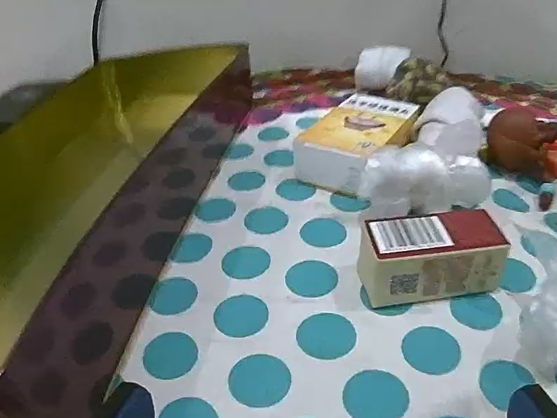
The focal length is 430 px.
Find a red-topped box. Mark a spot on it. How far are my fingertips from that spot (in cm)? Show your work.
Where the fingertips would meet: at (328, 369), depth ≈ 13.1 cm
Red-topped box: at (435, 257), depth ≈ 17.4 cm
Ahead = object depth − fingertip depth = 17.4 − 13.1 = 4.3 cm
Right of the fingertips ≈ 4.4 cm
Down from the fingertips ≈ -3.5 cm
Total distance = √(ahead² + right² + down²) = √(4.3² + 4.4² + (-3.5)²) = 7.1 cm
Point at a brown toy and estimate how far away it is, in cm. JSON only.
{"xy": [520, 138], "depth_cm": 25.2}
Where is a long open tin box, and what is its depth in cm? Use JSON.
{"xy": [7, 222], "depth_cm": 24.0}
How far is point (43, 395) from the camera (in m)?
0.112
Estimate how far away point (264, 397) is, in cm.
15.7
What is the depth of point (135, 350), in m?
0.172
